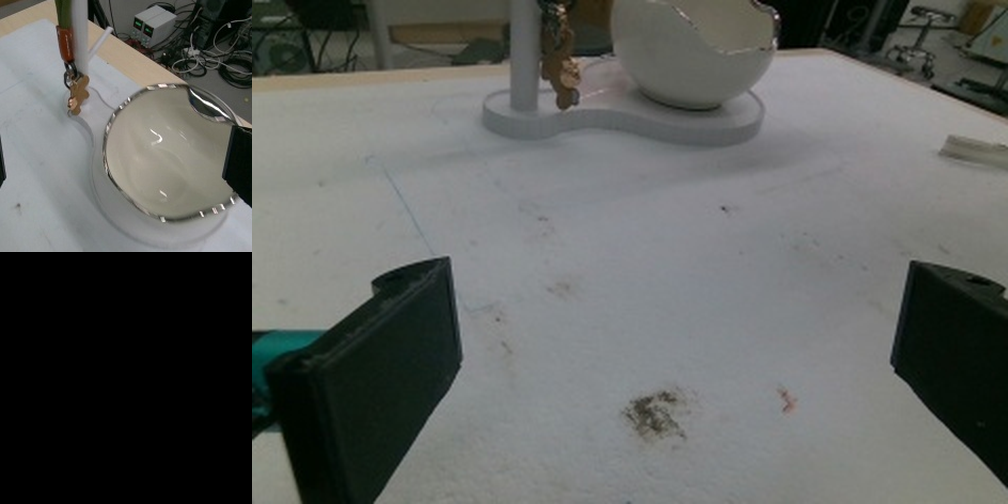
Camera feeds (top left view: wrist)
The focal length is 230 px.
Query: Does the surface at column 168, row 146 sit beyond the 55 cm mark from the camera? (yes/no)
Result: no
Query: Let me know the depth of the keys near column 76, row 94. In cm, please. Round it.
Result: 28 cm
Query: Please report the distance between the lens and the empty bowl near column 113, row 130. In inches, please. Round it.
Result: 9 in
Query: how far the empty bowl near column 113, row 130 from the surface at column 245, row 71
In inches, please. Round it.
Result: 55 in
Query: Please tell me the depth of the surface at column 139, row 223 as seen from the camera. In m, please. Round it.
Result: 0.25 m
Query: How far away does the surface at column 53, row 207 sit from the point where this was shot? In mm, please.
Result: 253 mm
